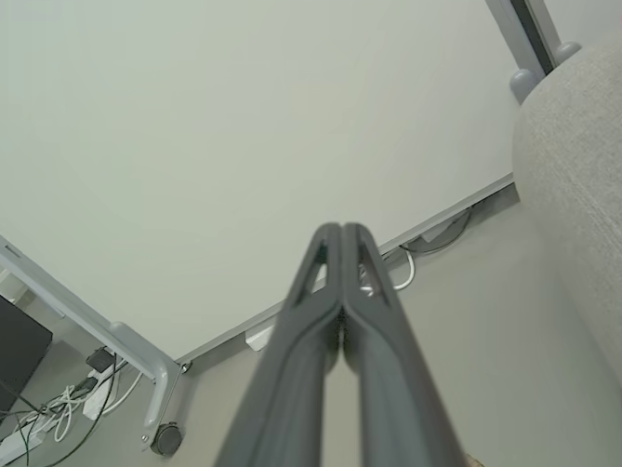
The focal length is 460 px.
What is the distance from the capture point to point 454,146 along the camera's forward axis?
2.520 feet

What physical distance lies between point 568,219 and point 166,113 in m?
0.647

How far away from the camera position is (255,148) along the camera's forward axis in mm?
791

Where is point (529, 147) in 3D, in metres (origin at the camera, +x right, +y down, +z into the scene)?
(0.201, -0.079, 0.402)

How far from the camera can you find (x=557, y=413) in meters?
0.542

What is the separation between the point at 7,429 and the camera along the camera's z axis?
69.58 inches

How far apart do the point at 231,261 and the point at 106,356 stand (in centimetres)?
81.8

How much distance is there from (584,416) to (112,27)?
83.6 centimetres

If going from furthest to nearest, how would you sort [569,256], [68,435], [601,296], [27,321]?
1. [27,321]
2. [68,435]
3. [569,256]
4. [601,296]

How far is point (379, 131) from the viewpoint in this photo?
30.00 inches

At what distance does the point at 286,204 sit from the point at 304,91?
0.705ft

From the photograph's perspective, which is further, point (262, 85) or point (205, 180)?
point (205, 180)

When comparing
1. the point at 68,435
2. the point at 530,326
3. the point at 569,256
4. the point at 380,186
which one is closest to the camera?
the point at 569,256

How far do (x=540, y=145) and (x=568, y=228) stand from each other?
0.315 ft

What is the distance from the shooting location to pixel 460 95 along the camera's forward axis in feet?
2.359

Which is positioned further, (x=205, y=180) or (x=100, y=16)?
(x=205, y=180)

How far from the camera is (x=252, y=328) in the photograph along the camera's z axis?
1.066 meters

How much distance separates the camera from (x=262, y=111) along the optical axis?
75.3cm

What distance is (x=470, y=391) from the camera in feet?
2.107

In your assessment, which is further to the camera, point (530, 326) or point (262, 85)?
point (262, 85)

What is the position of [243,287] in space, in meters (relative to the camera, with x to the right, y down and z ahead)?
(-0.141, 0.113, 0.971)

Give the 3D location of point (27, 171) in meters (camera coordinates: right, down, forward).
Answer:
(-0.508, -0.111, 0.843)

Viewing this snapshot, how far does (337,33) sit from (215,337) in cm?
70.6
